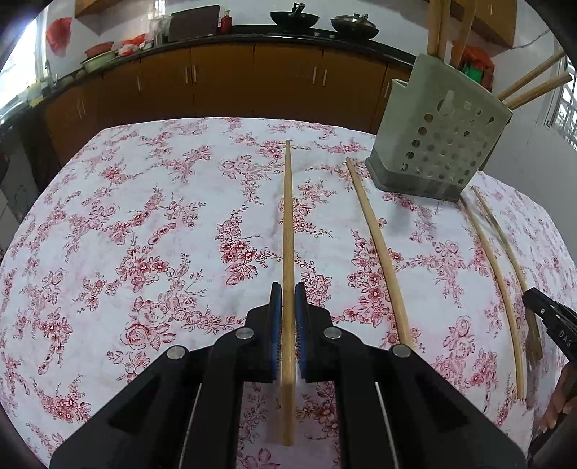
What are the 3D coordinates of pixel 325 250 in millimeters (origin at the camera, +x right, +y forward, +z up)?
(27, 155, -12)

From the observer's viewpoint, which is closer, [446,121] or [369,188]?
[446,121]

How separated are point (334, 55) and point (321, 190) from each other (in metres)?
1.210

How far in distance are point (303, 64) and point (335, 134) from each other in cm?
106.2

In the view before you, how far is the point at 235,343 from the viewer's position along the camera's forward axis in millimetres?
69

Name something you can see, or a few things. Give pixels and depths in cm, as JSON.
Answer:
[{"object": "perforated utensil holder", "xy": [432, 144], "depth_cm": 16.4}]

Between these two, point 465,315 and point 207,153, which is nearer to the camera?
point 465,315

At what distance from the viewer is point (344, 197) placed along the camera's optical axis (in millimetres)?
195

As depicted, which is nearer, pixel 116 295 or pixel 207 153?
pixel 116 295

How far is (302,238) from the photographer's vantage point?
16.0 centimetres

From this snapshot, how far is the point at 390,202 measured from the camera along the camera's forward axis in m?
0.200

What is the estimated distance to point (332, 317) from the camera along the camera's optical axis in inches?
4.91

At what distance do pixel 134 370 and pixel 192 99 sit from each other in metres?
1.477

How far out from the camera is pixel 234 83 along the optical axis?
1.061 metres

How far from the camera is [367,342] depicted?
11.5cm

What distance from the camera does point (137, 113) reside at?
1.133 m

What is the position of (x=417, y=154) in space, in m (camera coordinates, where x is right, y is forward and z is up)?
(0.124, 0.176, 0.076)

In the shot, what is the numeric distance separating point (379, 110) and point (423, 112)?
129.4 centimetres
